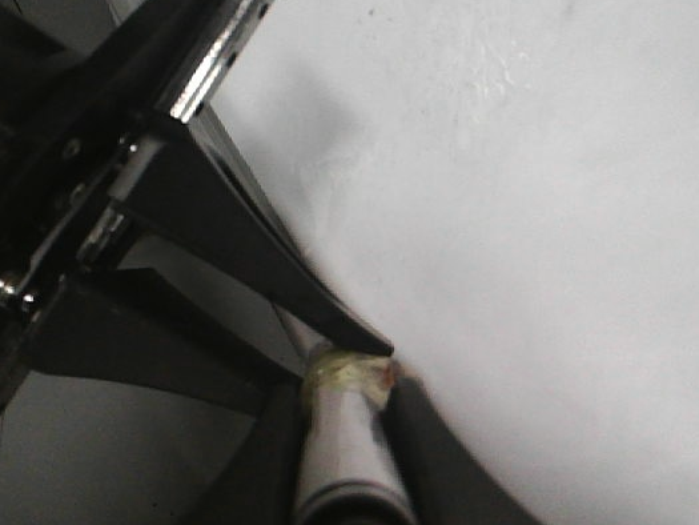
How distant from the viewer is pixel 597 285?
0.589 ft

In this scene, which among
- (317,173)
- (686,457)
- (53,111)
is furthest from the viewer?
(317,173)

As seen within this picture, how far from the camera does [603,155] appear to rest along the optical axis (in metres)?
0.180

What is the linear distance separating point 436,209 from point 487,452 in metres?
0.077

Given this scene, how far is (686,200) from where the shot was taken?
16.6 cm

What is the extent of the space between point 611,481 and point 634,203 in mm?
74

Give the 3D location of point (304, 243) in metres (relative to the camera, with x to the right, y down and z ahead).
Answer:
(-0.018, -0.008, 0.253)

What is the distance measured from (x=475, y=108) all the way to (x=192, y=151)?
0.333 feet

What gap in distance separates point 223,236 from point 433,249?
0.090 m

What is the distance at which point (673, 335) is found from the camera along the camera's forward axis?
167 millimetres

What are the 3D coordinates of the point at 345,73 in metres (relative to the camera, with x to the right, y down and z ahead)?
(-0.002, -0.071, 0.244)

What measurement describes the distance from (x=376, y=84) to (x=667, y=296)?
0.121 m

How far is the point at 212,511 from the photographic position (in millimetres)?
75

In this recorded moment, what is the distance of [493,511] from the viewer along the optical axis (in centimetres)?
7.4

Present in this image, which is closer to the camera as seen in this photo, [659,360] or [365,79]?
[659,360]

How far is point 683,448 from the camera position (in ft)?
0.537

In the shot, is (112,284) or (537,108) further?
(537,108)

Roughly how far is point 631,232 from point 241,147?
168 millimetres

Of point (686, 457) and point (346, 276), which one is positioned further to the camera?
point (346, 276)

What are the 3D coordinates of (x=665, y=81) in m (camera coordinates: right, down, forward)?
(0.082, -0.047, 0.171)

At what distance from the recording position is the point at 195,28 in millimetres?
161

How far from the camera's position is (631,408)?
0.172 meters

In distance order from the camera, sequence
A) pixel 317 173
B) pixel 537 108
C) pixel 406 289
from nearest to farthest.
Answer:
pixel 537 108 < pixel 406 289 < pixel 317 173
